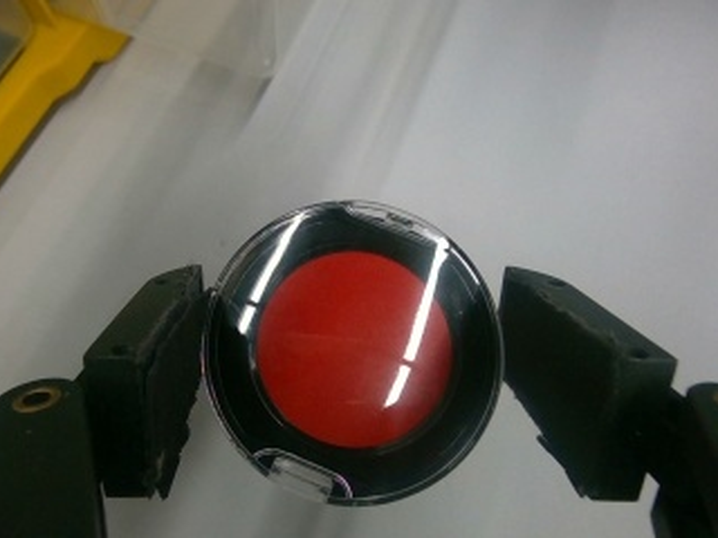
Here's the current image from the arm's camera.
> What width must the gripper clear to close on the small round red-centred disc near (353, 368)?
3.5 cm.
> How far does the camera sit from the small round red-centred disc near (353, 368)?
8.6 cm.
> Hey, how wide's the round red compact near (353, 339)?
5.3 cm.
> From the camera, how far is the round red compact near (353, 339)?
8.7 cm.
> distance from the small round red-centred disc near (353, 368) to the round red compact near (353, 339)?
0.5 cm.
